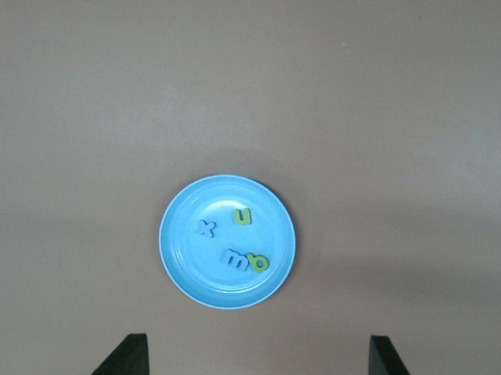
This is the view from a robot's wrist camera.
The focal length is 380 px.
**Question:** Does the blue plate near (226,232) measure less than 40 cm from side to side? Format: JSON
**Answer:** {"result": true}

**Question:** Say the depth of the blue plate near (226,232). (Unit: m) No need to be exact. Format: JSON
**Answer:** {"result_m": 0.56}

